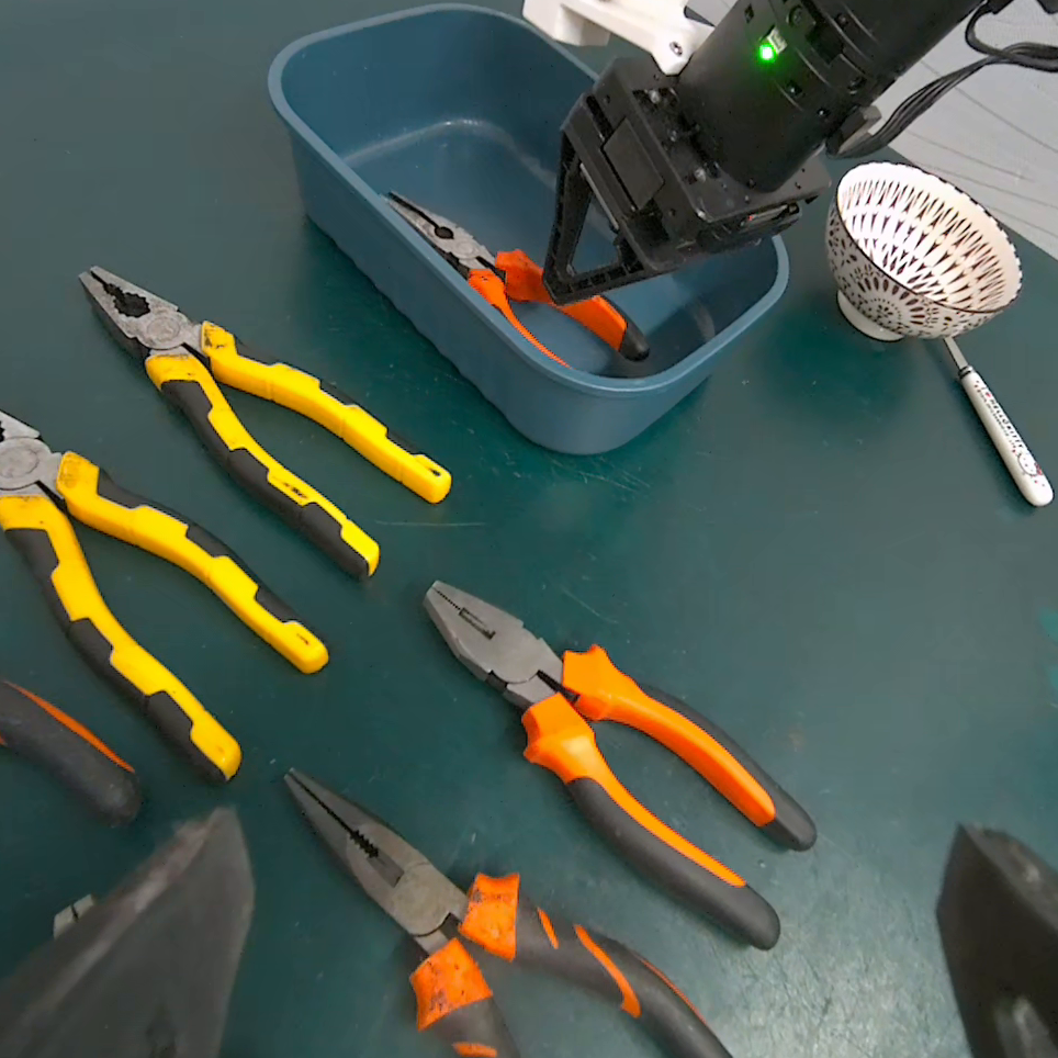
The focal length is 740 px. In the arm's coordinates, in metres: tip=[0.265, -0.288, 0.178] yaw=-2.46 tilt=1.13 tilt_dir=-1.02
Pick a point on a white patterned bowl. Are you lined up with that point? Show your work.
White patterned bowl: pixel (923, 256)
Going straight down, the gripper lands at: (465, 970)
Error right in the picture ≈ 0.245 m
Error up in the picture ≈ 0.348 m
Picture right, in the arm's axes = (cos(yaw), sin(yaw)) = (cos(-2.46), sin(-2.46)) = (-0.777, -0.630)
Picture up, in the arm's axes = (-sin(yaw), cos(yaw)) = (0.630, -0.777)
Move = error right × picture right + error up × picture up = 0.245 × (-0.777, -0.630) + 0.348 × (0.630, -0.777) = (0.029, -0.425) m
Goal = tip + move = (0.265, -0.288) + (0.029, -0.425) = (0.294, -0.713) m
Distance to move = √(0.029² + (-0.425)²) = 0.426 m
Lined up (within 0.02 m)? 0.426 ≥ 0.02, so no
